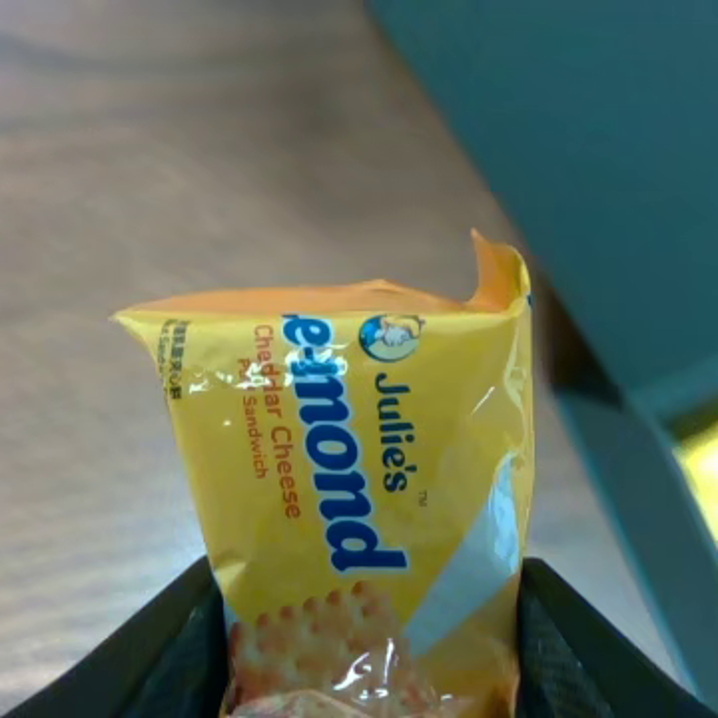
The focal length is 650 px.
Question: move needed by the fingertips to reach the yellow snack packet @ (348, 389), gripper frame
A rough figure will do. Reply in plain English.
Answer: Roughly 0.00 m to the left, 0.03 m up and 0.00 m back.

